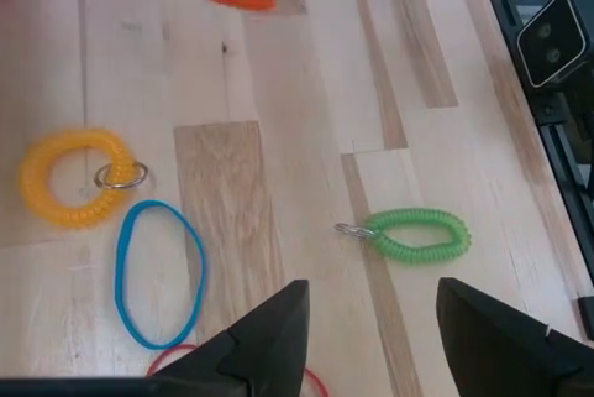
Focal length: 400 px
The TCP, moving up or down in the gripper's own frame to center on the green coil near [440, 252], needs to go 3 centimetres down.
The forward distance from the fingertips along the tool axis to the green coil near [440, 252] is 11 centimetres.
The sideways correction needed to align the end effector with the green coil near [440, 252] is 4 centimetres right.
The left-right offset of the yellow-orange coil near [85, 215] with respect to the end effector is 13 centimetres left.
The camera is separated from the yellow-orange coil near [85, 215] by 19 centimetres.
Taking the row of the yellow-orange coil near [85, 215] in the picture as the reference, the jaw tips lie below it.
